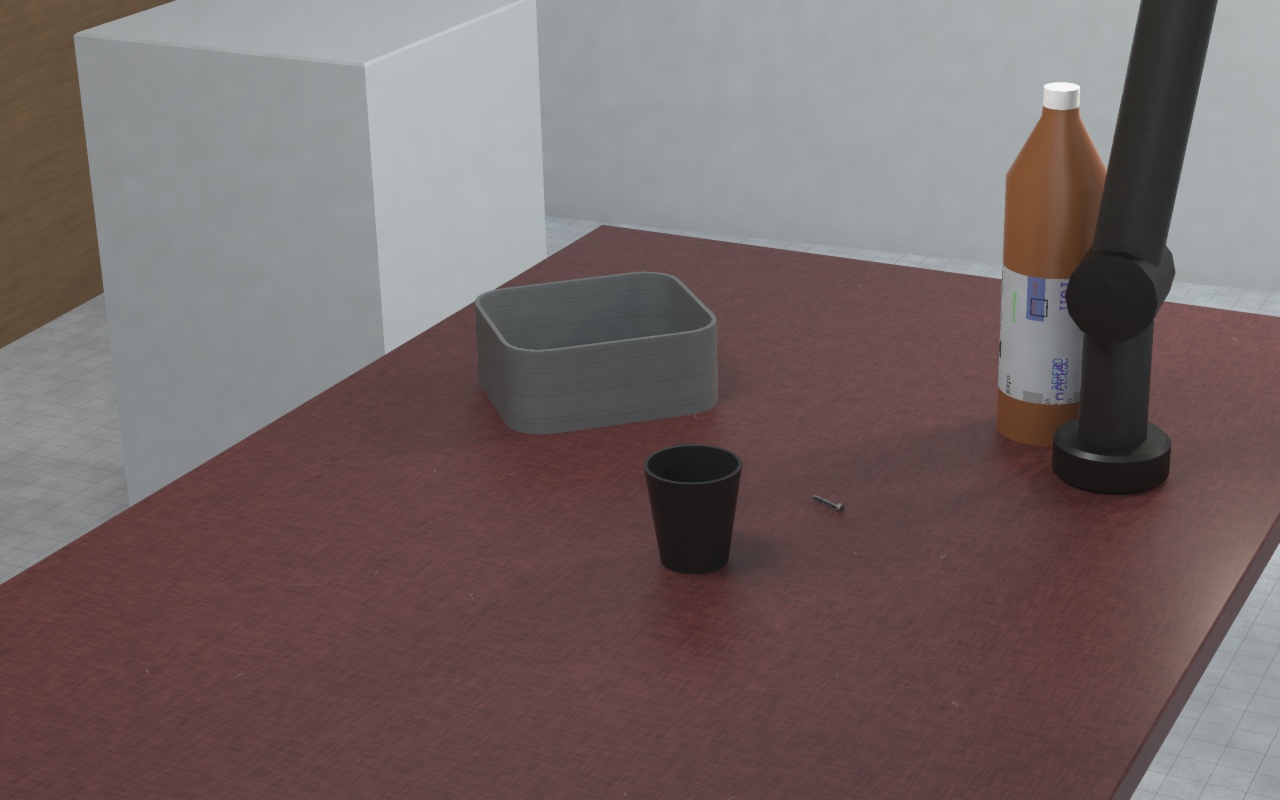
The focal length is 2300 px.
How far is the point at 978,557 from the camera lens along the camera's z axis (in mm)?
1812

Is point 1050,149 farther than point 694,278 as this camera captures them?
No

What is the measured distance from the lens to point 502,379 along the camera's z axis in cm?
207.7

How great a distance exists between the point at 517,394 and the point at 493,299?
0.530 feet

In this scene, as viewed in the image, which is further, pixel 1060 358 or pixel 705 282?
pixel 705 282

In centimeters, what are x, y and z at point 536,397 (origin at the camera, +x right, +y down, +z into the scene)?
(-9.2, -0.2, 205.1)

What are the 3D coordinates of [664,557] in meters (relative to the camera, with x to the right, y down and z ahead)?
(0.019, 0.124, 1.804)

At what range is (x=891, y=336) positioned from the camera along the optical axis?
7.456ft

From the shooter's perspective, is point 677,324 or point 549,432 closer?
point 549,432

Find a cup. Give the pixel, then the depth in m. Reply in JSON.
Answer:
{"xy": [693, 505], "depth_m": 1.764}

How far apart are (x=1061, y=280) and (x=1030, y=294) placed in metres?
0.03

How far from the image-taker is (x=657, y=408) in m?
2.09

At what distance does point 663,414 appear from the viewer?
6.857 feet

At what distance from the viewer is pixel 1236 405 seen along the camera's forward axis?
82.16 inches

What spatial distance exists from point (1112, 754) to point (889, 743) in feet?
0.49

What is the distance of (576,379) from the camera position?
2052mm

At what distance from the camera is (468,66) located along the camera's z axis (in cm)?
324.4

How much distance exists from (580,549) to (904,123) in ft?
10.52
